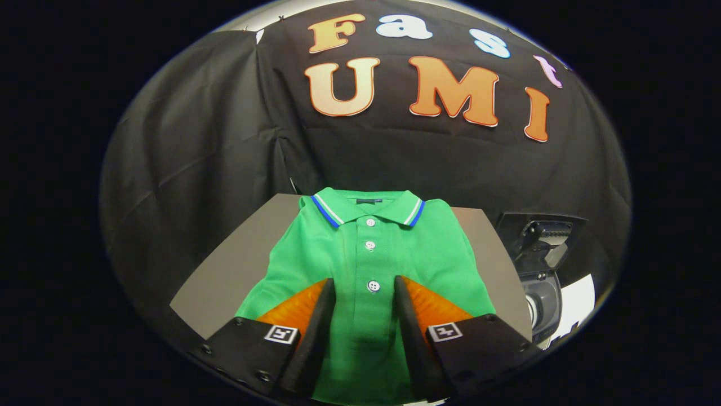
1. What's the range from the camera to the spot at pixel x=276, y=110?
74.4 centimetres.
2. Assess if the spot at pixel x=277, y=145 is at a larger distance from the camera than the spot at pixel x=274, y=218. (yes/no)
Yes.
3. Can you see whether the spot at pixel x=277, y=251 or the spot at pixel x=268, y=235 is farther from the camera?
The spot at pixel x=268, y=235.
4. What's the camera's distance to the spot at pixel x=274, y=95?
68.8 centimetres.
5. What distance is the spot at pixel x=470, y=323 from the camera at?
6.0 centimetres.
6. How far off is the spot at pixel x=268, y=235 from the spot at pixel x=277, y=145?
82.9 centimetres.
